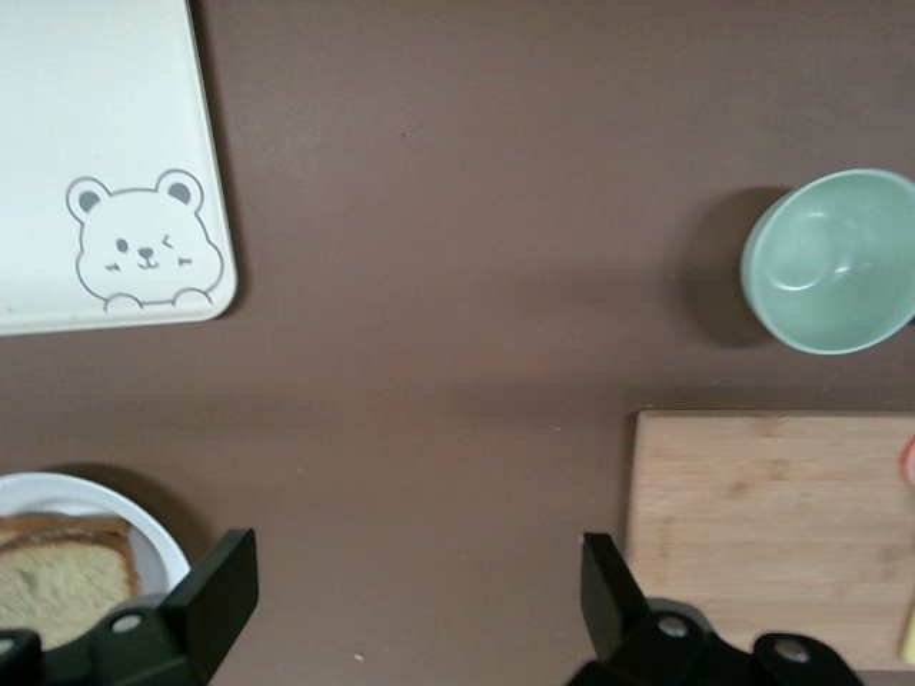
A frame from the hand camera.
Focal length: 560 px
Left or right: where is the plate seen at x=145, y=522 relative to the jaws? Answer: left
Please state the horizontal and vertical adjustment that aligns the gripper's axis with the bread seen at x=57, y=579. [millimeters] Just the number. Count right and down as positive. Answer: [-309, 158]
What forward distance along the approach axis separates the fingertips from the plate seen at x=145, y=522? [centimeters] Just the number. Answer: 27.6
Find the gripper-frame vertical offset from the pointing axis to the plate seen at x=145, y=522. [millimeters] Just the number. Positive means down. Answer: 118
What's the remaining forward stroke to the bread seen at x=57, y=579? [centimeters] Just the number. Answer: 26.1
